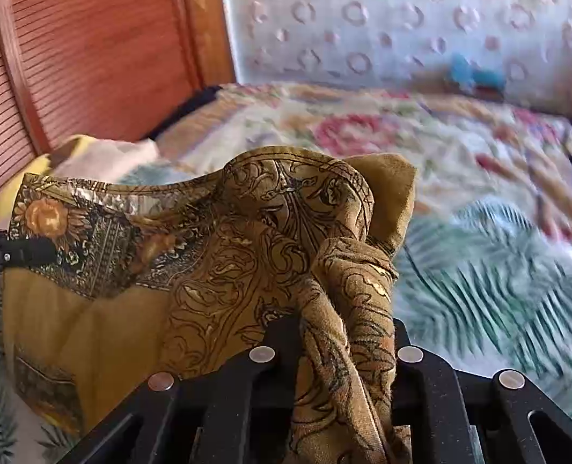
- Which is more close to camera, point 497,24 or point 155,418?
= point 155,418
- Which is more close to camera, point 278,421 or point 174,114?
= point 278,421
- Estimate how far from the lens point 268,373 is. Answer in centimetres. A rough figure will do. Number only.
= 8
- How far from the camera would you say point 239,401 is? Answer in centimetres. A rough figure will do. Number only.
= 7
